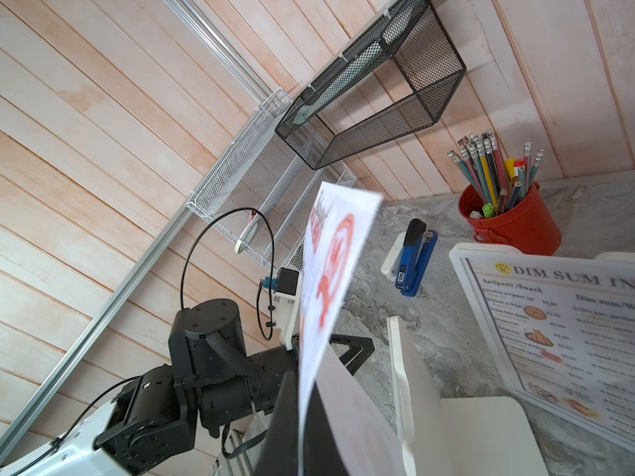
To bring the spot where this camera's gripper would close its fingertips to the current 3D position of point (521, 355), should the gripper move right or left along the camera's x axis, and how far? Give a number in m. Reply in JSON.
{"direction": "right", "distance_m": 0.228}

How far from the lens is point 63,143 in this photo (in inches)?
21.06

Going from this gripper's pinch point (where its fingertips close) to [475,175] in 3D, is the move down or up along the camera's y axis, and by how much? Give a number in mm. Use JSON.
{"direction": "up", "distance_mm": 139}

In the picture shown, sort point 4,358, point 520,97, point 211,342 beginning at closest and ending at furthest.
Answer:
point 211,342 < point 520,97 < point 4,358

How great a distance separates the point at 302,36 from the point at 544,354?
0.63 metres

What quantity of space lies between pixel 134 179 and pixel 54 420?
519mm

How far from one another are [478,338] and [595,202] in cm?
25.5

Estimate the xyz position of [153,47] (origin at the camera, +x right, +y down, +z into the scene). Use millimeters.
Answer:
(-398, -430, 611)

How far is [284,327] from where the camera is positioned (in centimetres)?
33.6

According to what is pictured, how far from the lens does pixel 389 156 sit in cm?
71.0

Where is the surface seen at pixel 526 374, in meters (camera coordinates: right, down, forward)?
(0.238, 0.146, 0.323)

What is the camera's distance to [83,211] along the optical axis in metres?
0.56

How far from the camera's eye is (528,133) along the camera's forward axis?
18.97 inches

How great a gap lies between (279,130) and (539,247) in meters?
0.52

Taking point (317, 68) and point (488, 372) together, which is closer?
point (488, 372)

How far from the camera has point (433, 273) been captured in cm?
55.9

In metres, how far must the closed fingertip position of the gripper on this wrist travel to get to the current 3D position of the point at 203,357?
0.20

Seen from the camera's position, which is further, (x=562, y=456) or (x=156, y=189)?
(x=156, y=189)

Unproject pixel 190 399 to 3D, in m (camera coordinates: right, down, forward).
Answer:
(-0.129, 0.152, 0.261)

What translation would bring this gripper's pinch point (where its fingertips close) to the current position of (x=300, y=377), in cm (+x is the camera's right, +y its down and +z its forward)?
(0.0, -1.0, -1.3)

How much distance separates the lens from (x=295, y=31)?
21.88 inches

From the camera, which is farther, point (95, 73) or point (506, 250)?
point (95, 73)

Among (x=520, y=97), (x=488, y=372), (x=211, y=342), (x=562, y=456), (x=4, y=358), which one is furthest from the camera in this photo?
(x=4, y=358)

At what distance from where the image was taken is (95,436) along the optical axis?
0.24 m

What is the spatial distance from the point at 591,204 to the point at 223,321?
1.788 ft

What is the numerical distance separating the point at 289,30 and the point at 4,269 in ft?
2.44

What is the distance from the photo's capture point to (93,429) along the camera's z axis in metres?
0.25
